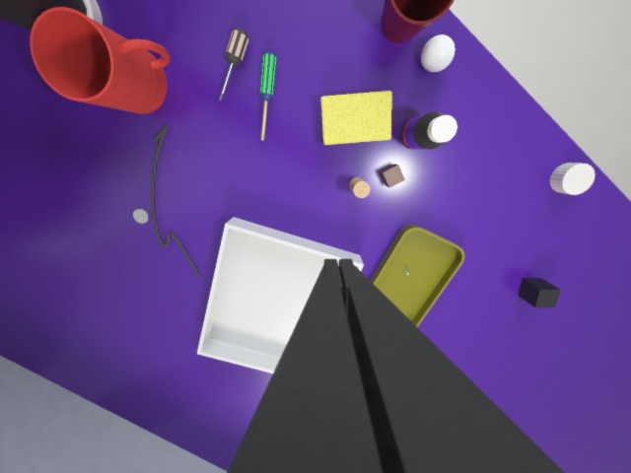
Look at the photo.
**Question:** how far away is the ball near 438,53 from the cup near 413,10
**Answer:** 3.1 inches

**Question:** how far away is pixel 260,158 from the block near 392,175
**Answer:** 8.4 inches

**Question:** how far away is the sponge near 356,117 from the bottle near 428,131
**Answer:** 4.2 inches

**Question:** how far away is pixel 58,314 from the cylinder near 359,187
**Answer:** 25.2 inches

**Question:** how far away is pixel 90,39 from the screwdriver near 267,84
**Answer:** 9.1 inches

